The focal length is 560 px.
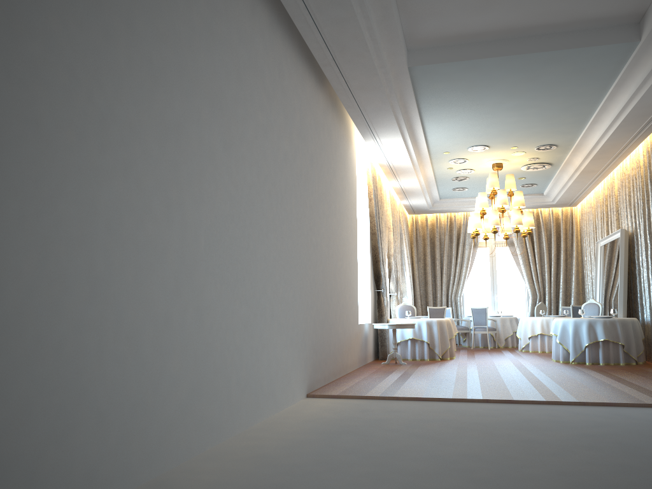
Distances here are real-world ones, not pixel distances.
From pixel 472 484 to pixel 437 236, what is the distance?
14707 millimetres

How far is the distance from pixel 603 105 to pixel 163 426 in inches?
336

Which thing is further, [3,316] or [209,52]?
[209,52]

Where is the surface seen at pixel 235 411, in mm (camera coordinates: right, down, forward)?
(-756, 1387, 4703)

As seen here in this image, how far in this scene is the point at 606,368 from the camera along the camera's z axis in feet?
31.5

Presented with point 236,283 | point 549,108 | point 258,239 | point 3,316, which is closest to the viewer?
point 3,316

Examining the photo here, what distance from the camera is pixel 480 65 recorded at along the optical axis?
7.75 meters

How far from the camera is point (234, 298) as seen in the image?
15.7 ft

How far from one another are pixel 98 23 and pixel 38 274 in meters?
1.44

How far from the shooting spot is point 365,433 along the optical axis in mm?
4724

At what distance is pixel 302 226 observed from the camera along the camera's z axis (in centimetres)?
687

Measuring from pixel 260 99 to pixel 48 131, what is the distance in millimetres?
3090

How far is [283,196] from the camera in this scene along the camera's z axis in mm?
6163

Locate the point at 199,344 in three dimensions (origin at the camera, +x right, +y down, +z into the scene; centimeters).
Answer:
(-92, 73, 412)

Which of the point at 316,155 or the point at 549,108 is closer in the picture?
the point at 316,155

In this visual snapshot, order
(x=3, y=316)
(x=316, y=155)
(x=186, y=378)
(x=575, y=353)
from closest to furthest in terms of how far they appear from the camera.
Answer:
(x=3, y=316) < (x=186, y=378) < (x=316, y=155) < (x=575, y=353)

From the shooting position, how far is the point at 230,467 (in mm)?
3712

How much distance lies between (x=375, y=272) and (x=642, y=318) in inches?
211

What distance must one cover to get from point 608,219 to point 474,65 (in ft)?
25.5

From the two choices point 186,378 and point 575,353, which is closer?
point 186,378

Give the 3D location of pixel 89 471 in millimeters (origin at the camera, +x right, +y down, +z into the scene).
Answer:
(-1209, 1160, 2887)

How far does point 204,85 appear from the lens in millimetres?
4364

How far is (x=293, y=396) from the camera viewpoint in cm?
627
